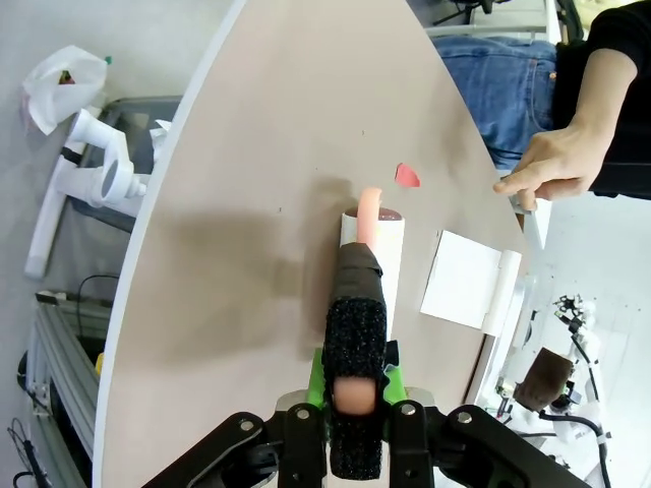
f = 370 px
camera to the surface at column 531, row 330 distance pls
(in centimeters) 285.2 cm
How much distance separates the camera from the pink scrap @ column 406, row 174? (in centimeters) 33.2 cm
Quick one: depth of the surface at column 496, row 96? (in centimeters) 58.3 cm
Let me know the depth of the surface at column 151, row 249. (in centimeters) 16.1 cm
